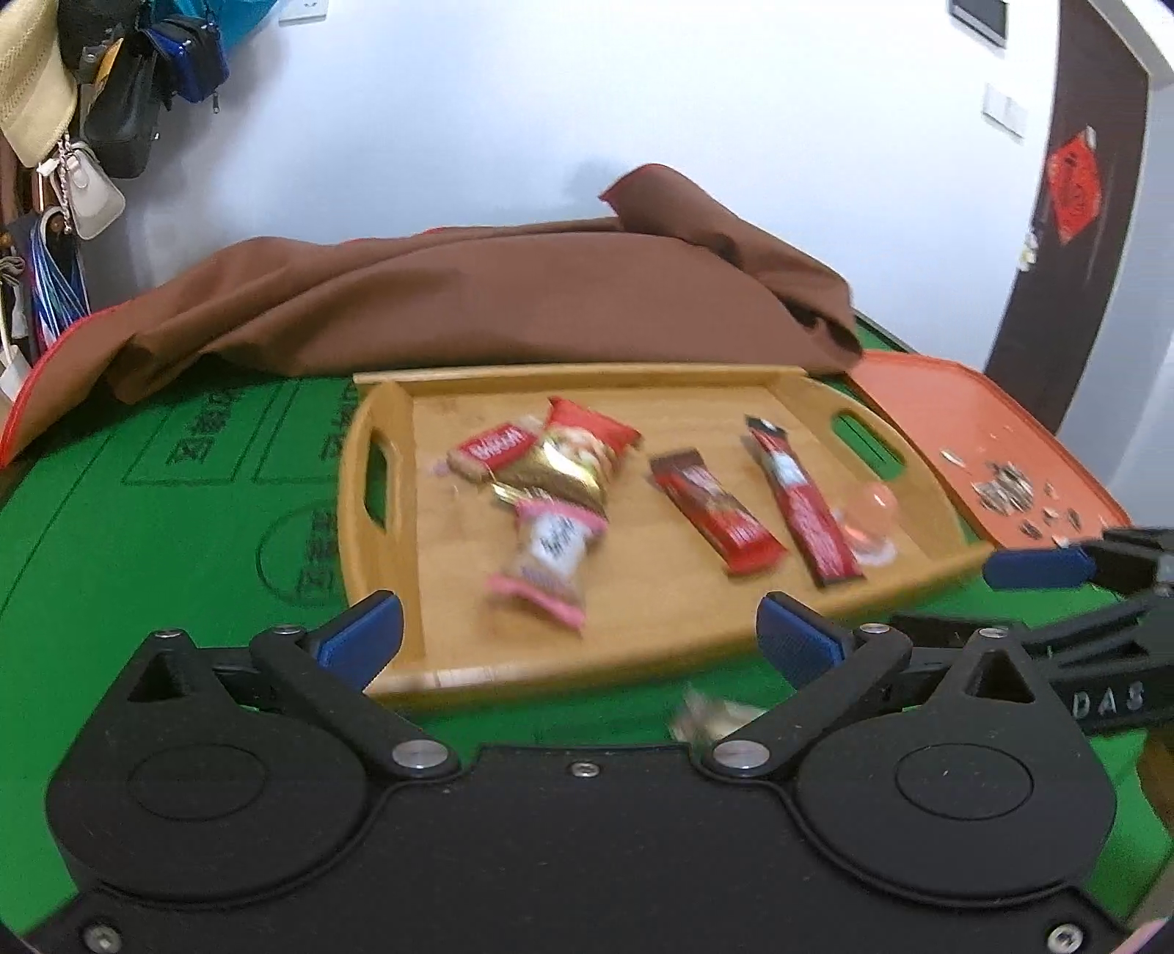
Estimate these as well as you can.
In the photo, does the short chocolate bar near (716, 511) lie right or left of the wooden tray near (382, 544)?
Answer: right
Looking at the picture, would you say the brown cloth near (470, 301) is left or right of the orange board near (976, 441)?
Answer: left
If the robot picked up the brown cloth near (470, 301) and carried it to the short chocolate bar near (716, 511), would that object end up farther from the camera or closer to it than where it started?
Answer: closer
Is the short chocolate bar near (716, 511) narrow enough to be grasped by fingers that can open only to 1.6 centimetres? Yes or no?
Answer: No.
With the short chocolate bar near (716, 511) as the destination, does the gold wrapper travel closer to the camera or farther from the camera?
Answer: farther
